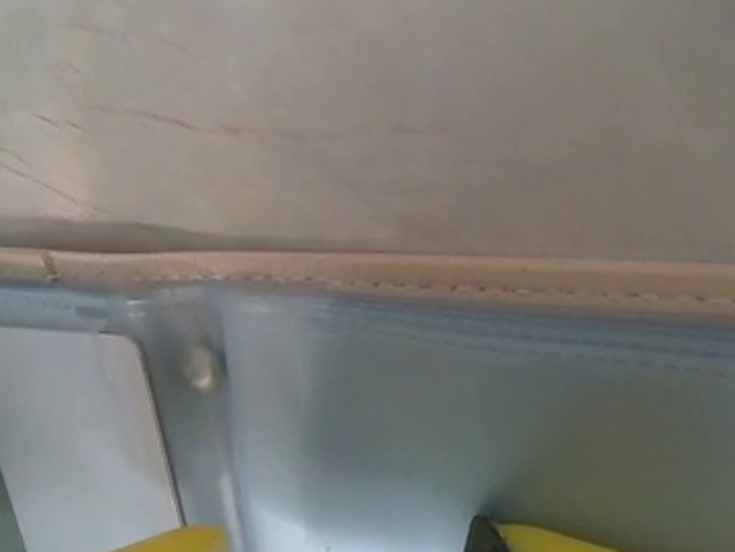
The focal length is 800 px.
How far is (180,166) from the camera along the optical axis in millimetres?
100

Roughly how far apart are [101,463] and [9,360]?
23mm

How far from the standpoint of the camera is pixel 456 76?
80mm

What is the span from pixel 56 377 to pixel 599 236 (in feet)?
0.281

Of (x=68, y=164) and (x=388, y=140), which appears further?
(x=68, y=164)

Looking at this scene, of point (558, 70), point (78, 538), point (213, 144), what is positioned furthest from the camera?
point (78, 538)

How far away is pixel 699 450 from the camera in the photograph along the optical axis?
8.1 cm

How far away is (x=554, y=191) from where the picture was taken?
0.262ft

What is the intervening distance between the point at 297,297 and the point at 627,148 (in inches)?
1.67

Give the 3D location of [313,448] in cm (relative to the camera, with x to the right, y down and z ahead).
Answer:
(-0.7, 2.2, 10.3)

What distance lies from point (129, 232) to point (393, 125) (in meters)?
0.043

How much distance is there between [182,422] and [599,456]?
57 millimetres

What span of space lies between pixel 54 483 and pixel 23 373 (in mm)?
20

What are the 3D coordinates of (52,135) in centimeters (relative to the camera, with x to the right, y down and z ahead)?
(-4.4, -1.9, 10.9)

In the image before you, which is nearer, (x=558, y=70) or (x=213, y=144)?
(x=558, y=70)

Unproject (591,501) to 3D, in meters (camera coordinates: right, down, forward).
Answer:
(0.024, 0.025, 0.088)

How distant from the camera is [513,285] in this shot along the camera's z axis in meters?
0.085

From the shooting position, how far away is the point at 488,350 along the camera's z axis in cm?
8.8

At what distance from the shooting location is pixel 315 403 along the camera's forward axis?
10.1 centimetres

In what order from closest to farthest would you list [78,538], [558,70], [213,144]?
[558,70]
[213,144]
[78,538]

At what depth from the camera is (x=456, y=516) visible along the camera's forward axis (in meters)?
0.097

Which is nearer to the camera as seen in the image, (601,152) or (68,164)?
(601,152)

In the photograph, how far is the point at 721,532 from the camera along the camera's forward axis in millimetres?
83
